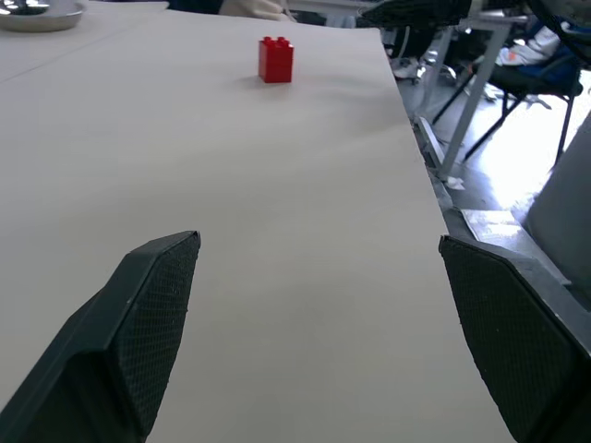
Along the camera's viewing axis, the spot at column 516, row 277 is 70 millimetres out.
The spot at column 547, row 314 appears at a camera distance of 62 millimetres.
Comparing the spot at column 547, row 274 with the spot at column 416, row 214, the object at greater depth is the spot at column 416, row 214.
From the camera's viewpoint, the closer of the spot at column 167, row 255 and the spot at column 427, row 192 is the spot at column 167, row 255.
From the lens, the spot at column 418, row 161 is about 276 millimetres away.
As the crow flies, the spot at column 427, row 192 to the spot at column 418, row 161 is 44 millimetres.
